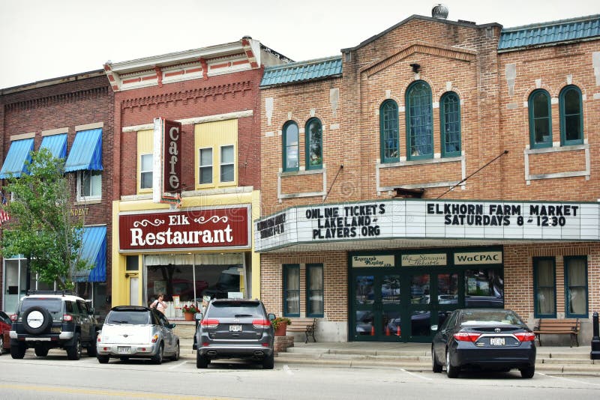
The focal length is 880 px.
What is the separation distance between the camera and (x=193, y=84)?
32.4 meters

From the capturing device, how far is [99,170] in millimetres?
34625

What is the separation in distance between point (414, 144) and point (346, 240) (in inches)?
185

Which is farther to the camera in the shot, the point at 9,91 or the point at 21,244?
the point at 9,91

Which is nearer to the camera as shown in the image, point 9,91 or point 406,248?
point 406,248

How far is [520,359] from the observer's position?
17.6 metres

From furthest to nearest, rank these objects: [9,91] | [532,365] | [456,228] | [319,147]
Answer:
1. [9,91]
2. [319,147]
3. [456,228]
4. [532,365]

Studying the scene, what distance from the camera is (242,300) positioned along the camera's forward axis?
70.9ft

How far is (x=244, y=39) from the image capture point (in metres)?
30.6

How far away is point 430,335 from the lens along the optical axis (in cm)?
2714

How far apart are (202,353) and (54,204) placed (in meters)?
13.4

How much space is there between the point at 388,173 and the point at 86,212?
1299 centimetres

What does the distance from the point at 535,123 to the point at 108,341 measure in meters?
13.5

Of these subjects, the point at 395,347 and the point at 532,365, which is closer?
the point at 532,365

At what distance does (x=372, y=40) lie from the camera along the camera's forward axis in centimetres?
2839

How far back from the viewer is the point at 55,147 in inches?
1395

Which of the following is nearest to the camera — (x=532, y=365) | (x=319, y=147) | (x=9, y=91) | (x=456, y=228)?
(x=532, y=365)

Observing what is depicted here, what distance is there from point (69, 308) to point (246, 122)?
32.2 ft

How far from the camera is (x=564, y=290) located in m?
24.7

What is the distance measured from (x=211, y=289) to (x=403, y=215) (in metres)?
10.7

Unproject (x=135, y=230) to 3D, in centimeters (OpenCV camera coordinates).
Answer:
(-619, 114, 3312)

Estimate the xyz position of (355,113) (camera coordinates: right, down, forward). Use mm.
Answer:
(1810, -2806, 28562)

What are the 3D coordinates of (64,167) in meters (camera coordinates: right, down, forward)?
(-9.15, -1.27, 34.31)
